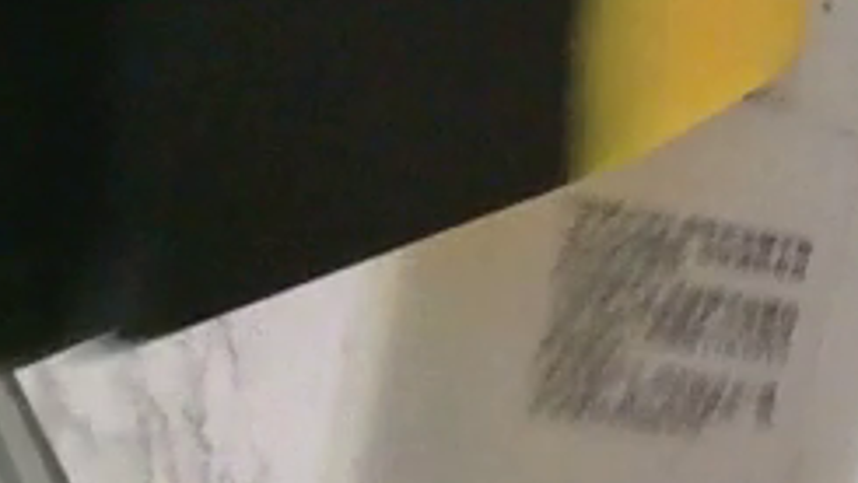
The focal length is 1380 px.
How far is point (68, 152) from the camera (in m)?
0.09
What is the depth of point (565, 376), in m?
0.13
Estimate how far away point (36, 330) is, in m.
0.09
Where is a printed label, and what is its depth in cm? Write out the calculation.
Position in the image: (667, 337)
Edge pixels: (652, 433), (689, 219)
Span in pixels = √((689 - 652)² + (433 - 219)²) = 217 px
Actual span ≈ 2.1 cm
Depth = focal length × actual span / span in pixels = 1380 × 2.1 / 217 = 13.4 cm
